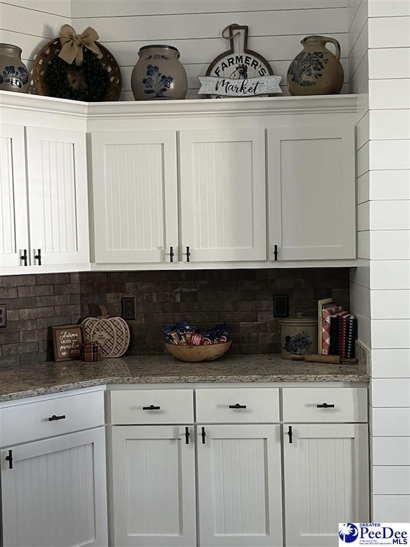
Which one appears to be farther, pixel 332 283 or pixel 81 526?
pixel 332 283

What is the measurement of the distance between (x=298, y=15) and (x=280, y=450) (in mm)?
2165

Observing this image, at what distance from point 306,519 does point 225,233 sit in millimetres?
1341

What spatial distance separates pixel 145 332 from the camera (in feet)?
11.7

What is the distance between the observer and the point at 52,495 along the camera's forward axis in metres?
2.87

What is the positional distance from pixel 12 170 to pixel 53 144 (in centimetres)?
24

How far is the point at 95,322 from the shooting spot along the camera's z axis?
3.49 meters

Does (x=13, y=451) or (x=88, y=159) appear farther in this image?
(x=88, y=159)

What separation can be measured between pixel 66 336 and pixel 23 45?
148 cm

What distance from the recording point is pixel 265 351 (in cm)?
354

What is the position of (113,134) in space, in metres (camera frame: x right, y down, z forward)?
(-0.43, -0.66, 3.20)

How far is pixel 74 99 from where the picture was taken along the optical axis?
131 inches

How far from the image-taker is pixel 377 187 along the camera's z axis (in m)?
2.83

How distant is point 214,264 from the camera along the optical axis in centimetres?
321

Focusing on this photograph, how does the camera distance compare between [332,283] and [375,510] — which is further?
[332,283]

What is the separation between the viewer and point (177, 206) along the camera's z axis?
3207 millimetres

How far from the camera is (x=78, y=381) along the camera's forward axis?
2.91 meters

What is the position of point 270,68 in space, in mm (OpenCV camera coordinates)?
(332, -1042, 3434)

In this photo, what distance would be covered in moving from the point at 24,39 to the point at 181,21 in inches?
31.8

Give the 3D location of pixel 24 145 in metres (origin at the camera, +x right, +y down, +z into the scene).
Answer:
(-0.82, -0.58, 3.04)

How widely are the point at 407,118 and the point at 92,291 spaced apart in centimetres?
181
